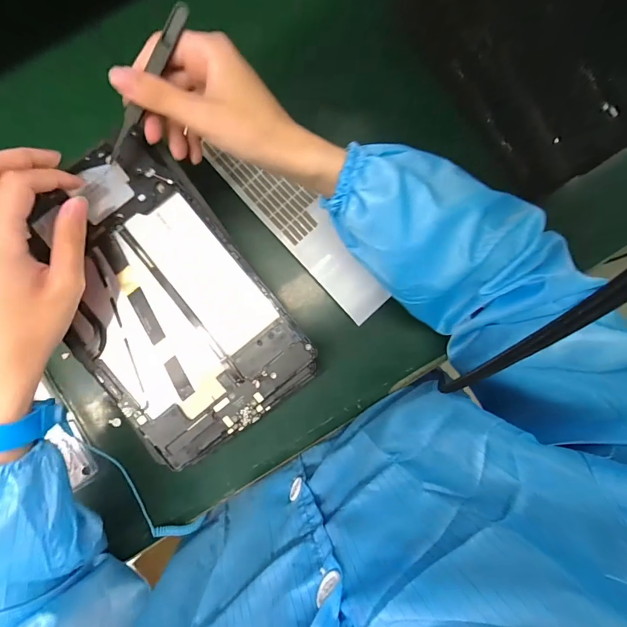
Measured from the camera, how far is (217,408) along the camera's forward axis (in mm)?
294

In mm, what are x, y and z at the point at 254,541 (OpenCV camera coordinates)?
(-48, 189, 301)

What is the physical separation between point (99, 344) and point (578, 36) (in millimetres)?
487

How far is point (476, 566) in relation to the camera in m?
0.173

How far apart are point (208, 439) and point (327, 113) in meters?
0.402

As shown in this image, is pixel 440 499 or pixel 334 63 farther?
pixel 334 63

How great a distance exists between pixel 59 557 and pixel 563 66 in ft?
1.907

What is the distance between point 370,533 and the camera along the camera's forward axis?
224 millimetres

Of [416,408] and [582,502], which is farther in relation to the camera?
[416,408]

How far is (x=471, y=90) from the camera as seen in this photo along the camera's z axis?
1.305 feet

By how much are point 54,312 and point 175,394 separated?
104 mm

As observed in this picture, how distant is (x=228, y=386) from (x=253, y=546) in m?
0.133

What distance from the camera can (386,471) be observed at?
0.253 m

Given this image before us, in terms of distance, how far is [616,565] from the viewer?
0.537 ft

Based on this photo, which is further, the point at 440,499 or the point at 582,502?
the point at 440,499

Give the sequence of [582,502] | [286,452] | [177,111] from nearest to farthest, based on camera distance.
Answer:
[582,502] < [177,111] < [286,452]

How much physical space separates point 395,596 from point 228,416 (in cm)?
16.9

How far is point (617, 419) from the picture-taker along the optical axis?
0.207 metres

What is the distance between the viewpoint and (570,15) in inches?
12.69

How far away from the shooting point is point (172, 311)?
293mm

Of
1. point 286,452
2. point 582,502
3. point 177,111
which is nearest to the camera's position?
point 582,502

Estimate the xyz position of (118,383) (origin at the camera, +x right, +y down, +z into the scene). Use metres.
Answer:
(-0.157, 0.056, 0.292)

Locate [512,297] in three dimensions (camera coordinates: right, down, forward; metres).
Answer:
(0.164, -0.014, 0.300)
